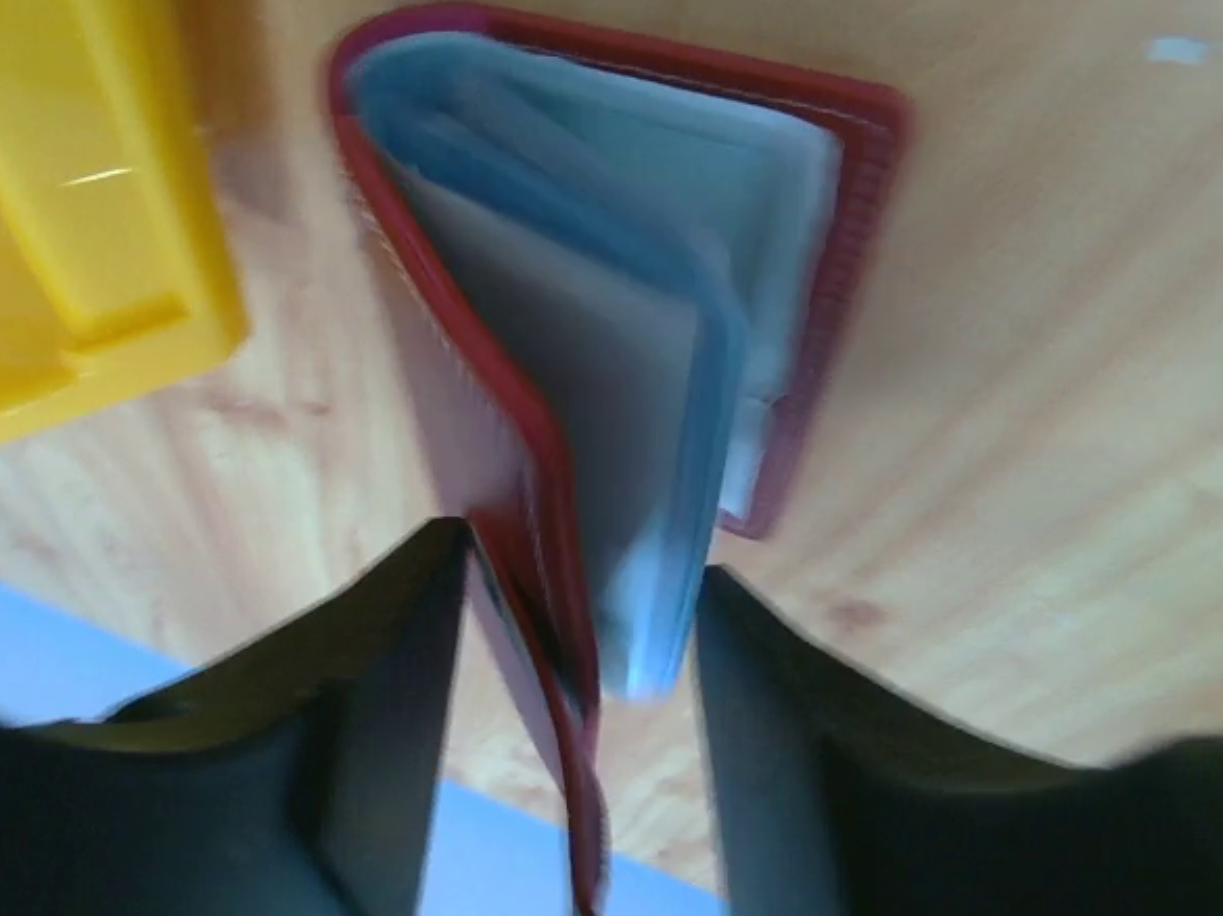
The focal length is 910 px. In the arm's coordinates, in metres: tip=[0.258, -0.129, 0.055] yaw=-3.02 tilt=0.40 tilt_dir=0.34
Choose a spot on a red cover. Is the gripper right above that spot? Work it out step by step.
Red cover: at (494, 438)
Spot straight below the gripper: (662, 385)
Offset right in the picture ≈ -0.008 m
Offset up in the picture ≈ 0.042 m, after correcting for the viewing angle (in raw pixels, the point is below the landing spot)
Picture right, in the arm's axes = (cos(yaw), sin(yaw)) = (cos(-3.02), sin(-3.02)) = (-0.993, -0.121)
Picture up, in the arm's axes = (-sin(yaw), cos(yaw)) = (0.121, -0.993)
Move = offset right × picture right + offset up × picture up = -0.008 × (-0.993, -0.121) + 0.042 × (0.121, -0.993) = (0.013, -0.041) m
New position = tip + move = (0.258, -0.129) + (0.013, -0.041) = (0.271, -0.170) m
Distance to move = √(0.013² + (-0.041)²) = 0.043 m
Lined up (within 0.02 m)? 0.043 ≥ 0.02, so no
